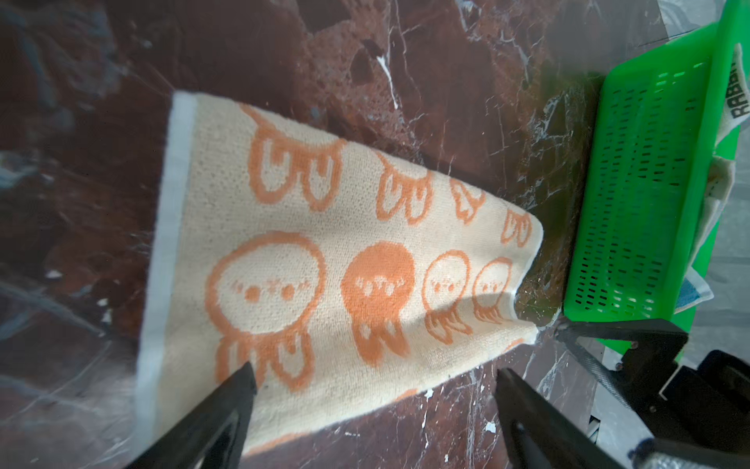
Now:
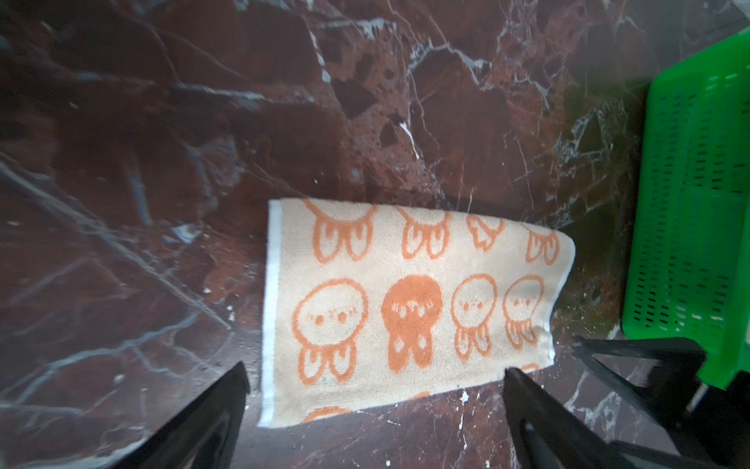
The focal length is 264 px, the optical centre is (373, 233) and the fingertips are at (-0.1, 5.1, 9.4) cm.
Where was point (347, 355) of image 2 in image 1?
[298, 346]
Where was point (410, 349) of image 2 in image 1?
[379, 335]
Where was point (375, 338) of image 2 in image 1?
[333, 320]
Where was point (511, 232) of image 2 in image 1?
[491, 206]
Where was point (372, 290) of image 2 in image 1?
[333, 257]
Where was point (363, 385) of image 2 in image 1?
[331, 391]
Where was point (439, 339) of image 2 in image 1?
[408, 324]
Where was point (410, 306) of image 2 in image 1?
[378, 282]
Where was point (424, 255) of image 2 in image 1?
[401, 217]
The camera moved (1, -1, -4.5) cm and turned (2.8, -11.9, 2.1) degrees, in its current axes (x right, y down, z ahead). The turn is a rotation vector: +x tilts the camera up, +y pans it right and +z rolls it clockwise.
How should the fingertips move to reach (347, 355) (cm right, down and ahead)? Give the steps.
Match in image 1: (298, 346)
Lens distortion: small, but non-square pixels can throw off triangulation
Depth ~ 17.5 cm
Right of the camera ~ -1.8 cm
Down from the camera ~ 7.5 cm
From the fingertips = (right, down, depth) - fingertips = (-1.8, 7.5, 17.5) - (-0.1, 5.1, 9.4) = (-1.7, 2.4, 8.1) cm
Between the fingers? no
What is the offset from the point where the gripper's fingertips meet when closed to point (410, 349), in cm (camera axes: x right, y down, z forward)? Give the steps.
Match in image 1: (379, 335)
Lens distortion: small
With the camera's turn undone = (379, 335) rotated by (-2.8, 11.9, -2.1) degrees = (440, 352)
Parallax in x = 440 - 410 = 30 px
Pixels from centre = 440 - 373 = 67 px
Depth = (focal length * move right - pixels from centre * move ahead) / parallax = (264 * 1 - 67 * (-4.5)) / 30 = (264 - (-301.5)) / 30 = 565.5 / 30 = 18.9 cm
Right of the camera ~ 2.6 cm
Down from the camera ~ 7.8 cm
From the fingertips = (right, down, depth) - fingertips = (2.6, 7.8, 18.9) - (-0.1, 5.1, 9.4) = (2.7, 2.7, 9.5) cm
Between the fingers? no
